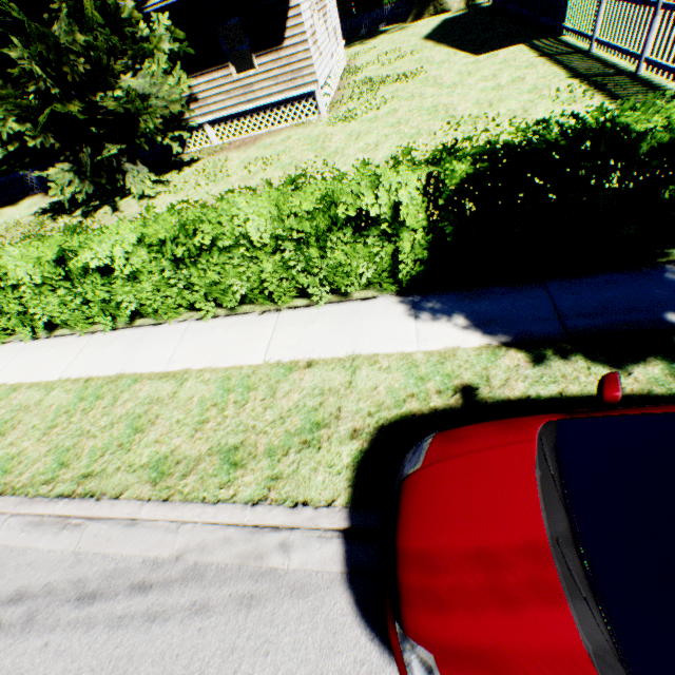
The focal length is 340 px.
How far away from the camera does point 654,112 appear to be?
3.68m

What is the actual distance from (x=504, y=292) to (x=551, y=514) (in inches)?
131

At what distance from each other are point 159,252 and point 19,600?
4.68m

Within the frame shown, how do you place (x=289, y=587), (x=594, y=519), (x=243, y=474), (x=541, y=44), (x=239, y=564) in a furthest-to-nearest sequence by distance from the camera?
(x=541, y=44) → (x=243, y=474) → (x=239, y=564) → (x=289, y=587) → (x=594, y=519)

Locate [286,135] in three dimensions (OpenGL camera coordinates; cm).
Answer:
(-200, 790, -1320)

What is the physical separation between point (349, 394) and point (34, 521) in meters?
4.31

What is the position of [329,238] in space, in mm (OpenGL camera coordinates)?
(-109, 1356, -4641)

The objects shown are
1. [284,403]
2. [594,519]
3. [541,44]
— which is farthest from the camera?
[541,44]

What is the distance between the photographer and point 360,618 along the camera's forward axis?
284cm

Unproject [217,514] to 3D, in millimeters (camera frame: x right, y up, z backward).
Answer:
(-1287, -1900, -3629)

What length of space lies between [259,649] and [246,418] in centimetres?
227

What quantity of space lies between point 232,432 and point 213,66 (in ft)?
48.0

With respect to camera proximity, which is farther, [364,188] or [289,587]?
[364,188]

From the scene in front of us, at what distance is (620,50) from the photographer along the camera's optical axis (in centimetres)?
945

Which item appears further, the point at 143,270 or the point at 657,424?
the point at 143,270

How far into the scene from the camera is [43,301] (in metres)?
6.36

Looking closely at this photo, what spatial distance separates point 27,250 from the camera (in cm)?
609

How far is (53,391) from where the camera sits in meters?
5.78

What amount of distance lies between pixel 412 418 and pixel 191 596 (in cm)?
282

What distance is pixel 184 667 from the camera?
2914mm

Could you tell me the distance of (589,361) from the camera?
3.75m

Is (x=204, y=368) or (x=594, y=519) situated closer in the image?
(x=594, y=519)

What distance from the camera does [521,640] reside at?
70.6 inches
